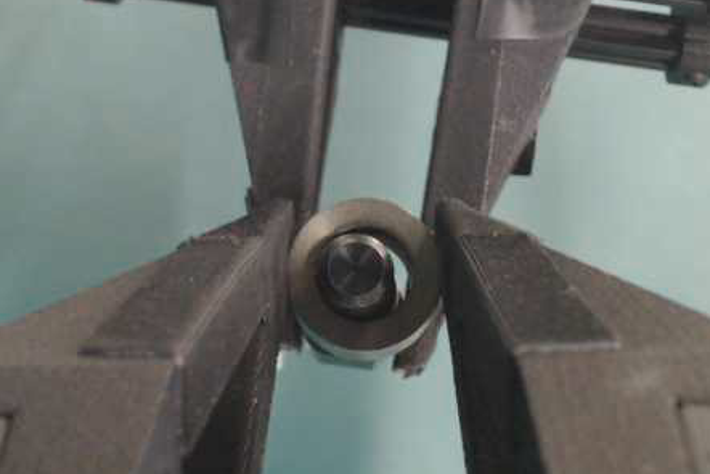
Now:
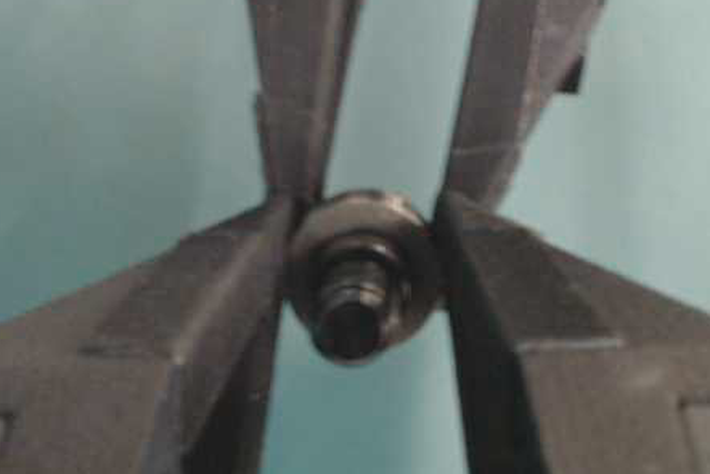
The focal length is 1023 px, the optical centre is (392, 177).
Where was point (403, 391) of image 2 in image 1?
out of view
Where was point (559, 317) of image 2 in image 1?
on the gripper
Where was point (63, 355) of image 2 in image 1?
on the gripper
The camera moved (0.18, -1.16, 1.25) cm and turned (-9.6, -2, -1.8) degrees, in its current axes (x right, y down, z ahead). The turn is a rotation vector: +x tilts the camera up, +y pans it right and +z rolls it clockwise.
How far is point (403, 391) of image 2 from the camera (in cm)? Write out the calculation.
In image 1: out of view, so can't triangulate
Estimated depth: about 19.6 cm
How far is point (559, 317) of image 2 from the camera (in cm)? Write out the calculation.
In image 1: it moves with the camera, so can't triangulate
Estimated depth: about 8.8 cm
